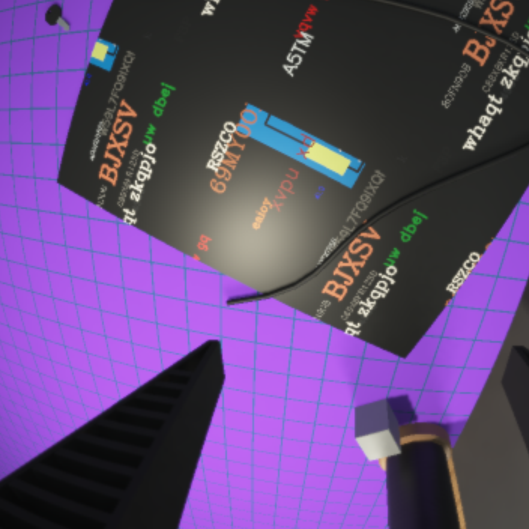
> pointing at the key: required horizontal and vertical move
left: 10.7 in, up: 6.8 in
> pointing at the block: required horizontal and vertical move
right: 1.3 in, down: 9.2 in
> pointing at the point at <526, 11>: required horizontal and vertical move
right: 5.6 in, up: 6.2 in
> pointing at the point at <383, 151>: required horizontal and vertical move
right: 1.0 in, up: 1.3 in
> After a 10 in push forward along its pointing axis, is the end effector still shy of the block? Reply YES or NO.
NO
